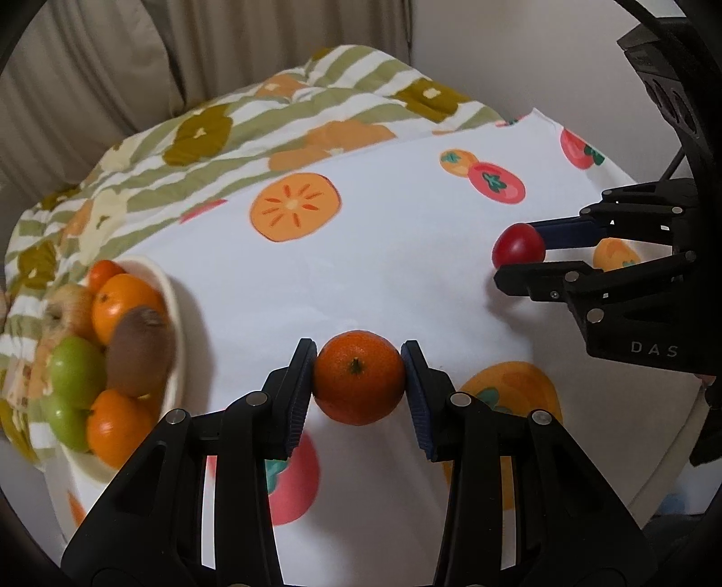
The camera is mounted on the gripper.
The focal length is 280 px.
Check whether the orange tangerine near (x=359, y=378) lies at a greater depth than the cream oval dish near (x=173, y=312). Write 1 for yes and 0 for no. 0
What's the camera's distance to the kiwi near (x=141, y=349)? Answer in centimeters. The kiwi near (x=141, y=349) sits 11.5 centimeters from the camera.
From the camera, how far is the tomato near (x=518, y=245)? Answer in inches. Relative to the camera, the tomato near (x=518, y=245) sits at a depth of 5.4 inches.
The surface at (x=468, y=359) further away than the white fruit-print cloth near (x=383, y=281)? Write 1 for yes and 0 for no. 0
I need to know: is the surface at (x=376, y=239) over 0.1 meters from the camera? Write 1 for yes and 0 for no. 1
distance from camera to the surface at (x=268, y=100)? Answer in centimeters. The surface at (x=268, y=100) is at a depth of 63.9 centimeters.
